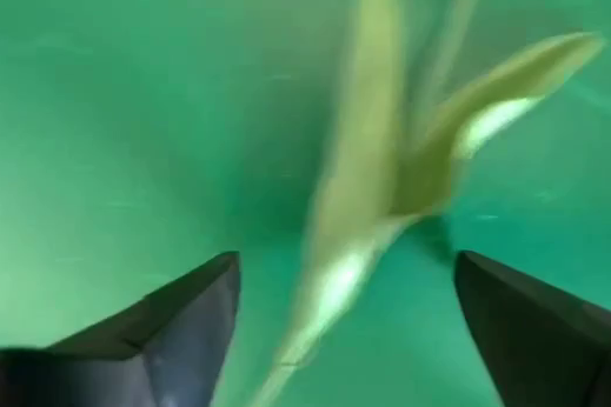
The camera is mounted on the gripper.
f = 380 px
1. Which way should you move, and how far in each direction, so you point directly at the thin stem at (347, 260) in centimeters? Answer in a sentence.
Jog 0.2 centimetres left and 0.2 centimetres up.
